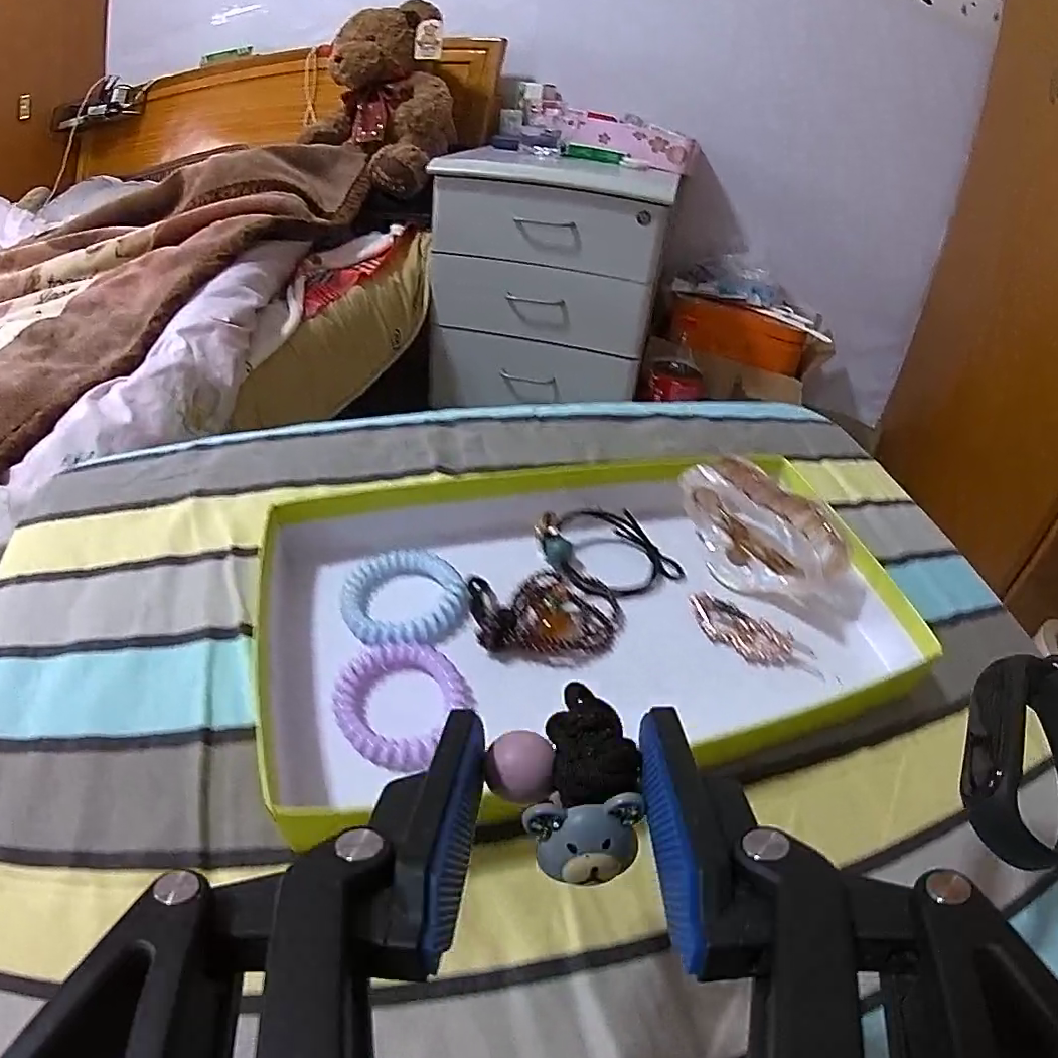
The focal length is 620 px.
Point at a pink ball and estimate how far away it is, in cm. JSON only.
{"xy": [519, 757], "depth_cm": 11.6}
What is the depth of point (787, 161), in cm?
107.3
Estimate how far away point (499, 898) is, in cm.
18.1
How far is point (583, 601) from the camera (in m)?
0.275
